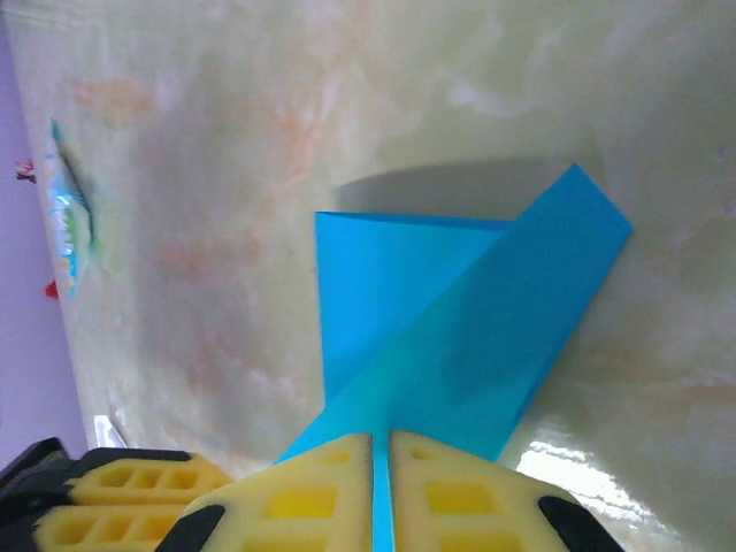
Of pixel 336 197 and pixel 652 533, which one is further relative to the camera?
pixel 336 197

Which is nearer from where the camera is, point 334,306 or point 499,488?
point 499,488

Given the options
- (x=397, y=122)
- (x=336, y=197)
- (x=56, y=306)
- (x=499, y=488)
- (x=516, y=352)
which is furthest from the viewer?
(x=56, y=306)

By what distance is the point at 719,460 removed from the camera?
7.4cm

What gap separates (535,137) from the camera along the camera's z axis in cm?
8.9

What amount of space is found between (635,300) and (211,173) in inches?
6.82

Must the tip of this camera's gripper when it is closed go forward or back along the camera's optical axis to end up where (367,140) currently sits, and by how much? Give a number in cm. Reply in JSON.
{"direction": "forward", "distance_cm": 3.0}

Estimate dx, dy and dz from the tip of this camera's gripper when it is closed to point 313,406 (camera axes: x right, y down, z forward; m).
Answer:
(-0.023, 0.011, 0.072)

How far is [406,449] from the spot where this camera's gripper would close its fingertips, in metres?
0.014

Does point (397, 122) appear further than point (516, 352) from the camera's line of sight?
Yes

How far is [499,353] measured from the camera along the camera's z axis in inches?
3.64

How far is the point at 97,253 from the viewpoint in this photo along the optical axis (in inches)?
15.09

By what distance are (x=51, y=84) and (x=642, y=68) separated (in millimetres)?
505

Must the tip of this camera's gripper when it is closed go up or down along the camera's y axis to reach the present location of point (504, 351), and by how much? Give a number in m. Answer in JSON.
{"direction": "up", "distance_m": 0.021}

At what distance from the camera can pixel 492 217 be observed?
9.9cm

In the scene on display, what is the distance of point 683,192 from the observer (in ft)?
0.237

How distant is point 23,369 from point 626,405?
2.500 feet

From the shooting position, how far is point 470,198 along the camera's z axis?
102 mm

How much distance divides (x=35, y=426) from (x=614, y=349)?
775 mm

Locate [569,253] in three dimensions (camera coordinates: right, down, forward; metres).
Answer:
(0.036, -0.004, 0.081)

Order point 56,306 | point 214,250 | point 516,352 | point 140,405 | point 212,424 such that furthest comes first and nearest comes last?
point 56,306 → point 140,405 → point 212,424 → point 214,250 → point 516,352

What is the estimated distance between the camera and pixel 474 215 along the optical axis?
0.102 metres

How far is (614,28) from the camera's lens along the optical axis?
0.076 m

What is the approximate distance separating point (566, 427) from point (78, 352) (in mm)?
593

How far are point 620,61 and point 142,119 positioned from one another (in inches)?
9.88

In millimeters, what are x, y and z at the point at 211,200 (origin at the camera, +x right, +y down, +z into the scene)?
(-72, -34, 201)

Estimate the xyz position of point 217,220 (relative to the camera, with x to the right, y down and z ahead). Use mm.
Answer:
(-68, -25, 199)
